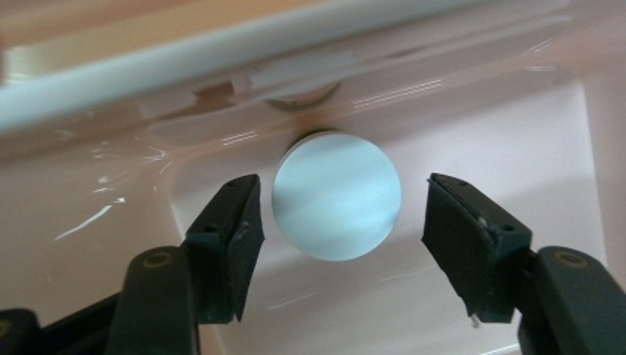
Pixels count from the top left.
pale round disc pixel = (337, 195)
